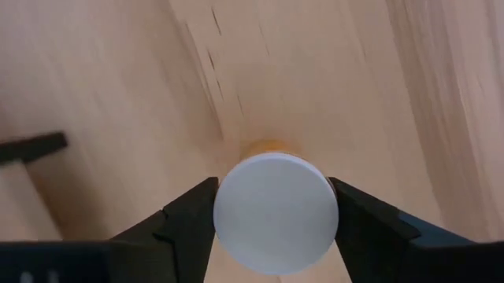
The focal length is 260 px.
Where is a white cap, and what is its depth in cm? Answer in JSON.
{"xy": [276, 205], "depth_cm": 8.9}
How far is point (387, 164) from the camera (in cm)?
15.7
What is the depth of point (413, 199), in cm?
16.1
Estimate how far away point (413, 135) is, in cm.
15.3
